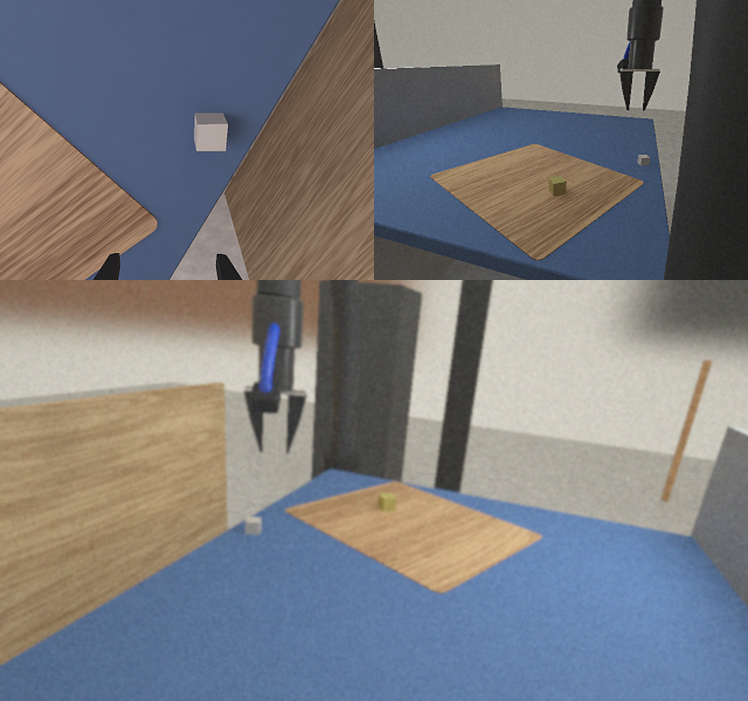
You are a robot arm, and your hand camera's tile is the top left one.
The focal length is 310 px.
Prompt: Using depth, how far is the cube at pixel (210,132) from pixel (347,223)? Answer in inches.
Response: 16.7 in

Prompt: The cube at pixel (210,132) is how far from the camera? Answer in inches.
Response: 8.9 in

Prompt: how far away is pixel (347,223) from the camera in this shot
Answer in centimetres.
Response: 53.9 cm

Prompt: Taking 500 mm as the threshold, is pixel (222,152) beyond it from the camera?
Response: No

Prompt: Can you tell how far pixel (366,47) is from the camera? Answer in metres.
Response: 0.649 m

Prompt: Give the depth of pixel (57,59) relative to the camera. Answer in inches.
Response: 8.5 in

